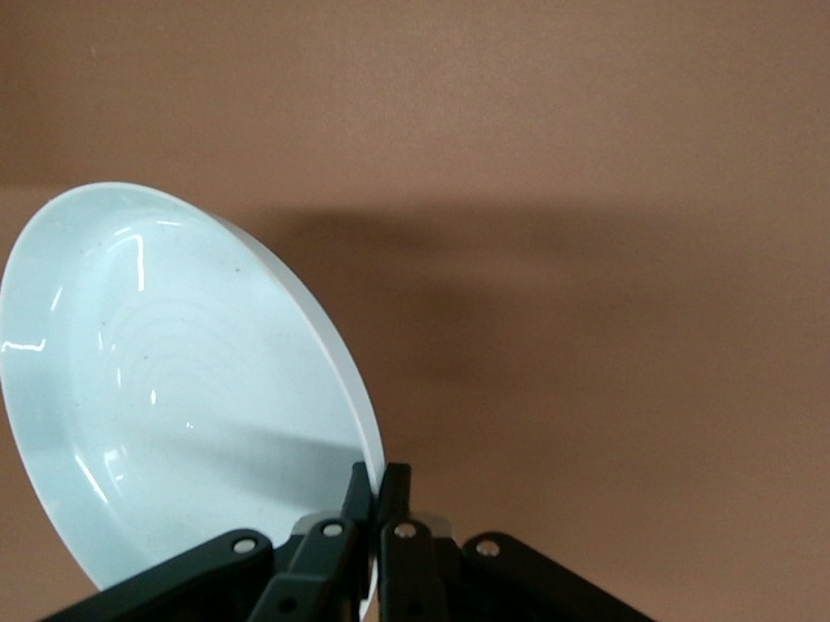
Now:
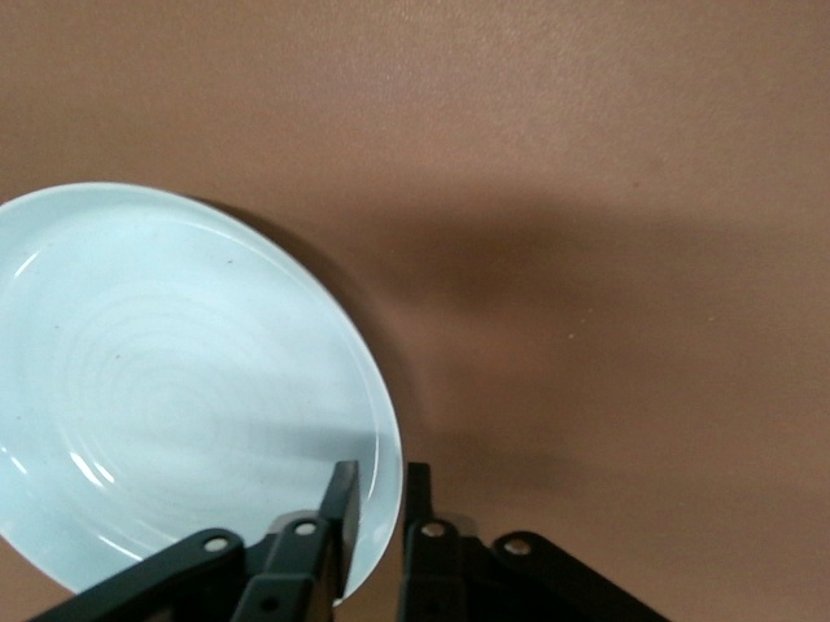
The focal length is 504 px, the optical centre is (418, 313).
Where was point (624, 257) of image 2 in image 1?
[628, 324]
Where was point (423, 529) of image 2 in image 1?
on the gripper
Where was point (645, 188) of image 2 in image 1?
[632, 293]
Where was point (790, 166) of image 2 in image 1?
[695, 275]
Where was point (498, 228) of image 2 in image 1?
[566, 319]
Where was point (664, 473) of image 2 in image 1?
[665, 422]
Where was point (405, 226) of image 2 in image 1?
[521, 324]
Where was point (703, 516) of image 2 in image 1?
[689, 441]
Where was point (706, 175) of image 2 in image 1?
[659, 283]
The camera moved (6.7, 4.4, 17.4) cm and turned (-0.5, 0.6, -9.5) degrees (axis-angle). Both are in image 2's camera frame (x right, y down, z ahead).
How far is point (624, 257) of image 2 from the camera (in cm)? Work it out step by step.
Same point in image 1: (628, 324)
Lens distortion: small
Corrected for the turn = (628, 324) rotated by (0.5, -0.6, 9.5) degrees = (617, 353)
Disparity in y = 353 − 257 = 96 px
Pixels from centre = 353 − 313 = 40 px
Depth = (focal length × move down − pixels from centre × move ahead) / disparity = (504 × 4.4 − 40 × 17.4) / 96 = (2217.6 − 696) / 96 = 1521.6 / 96 = 15.8 cm
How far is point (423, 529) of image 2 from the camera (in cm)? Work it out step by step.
Same point in image 1: it moves with the camera, so can't triangulate
Depth ≈ 11.9 cm
